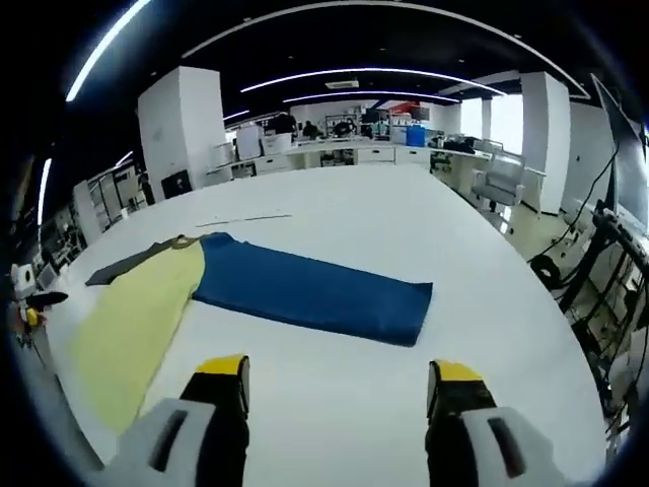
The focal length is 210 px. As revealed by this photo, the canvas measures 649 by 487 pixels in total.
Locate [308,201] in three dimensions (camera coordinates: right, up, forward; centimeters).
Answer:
(-6.7, 14.9, 53.0)

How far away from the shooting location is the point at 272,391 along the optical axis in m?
0.148

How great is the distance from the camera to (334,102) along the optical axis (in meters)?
4.753

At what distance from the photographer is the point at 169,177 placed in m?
1.966

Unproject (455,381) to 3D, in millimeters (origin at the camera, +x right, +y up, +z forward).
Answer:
(53, -54, 72)

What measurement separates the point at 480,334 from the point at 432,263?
0.119 meters

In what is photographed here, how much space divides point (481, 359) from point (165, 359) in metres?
0.324

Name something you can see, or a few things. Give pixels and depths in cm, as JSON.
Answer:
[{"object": "blue sleeve", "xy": [314, 294], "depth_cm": 23.7}]

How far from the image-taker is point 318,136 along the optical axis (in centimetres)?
460.7

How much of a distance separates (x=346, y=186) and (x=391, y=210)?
23.4cm

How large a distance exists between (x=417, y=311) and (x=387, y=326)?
3.5 centimetres

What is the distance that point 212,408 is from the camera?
54mm

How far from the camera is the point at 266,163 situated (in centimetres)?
211.7

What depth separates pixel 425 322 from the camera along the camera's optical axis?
7.50 inches

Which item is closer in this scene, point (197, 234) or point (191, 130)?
point (197, 234)

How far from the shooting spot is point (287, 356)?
0.579ft

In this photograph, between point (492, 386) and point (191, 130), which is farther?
point (191, 130)
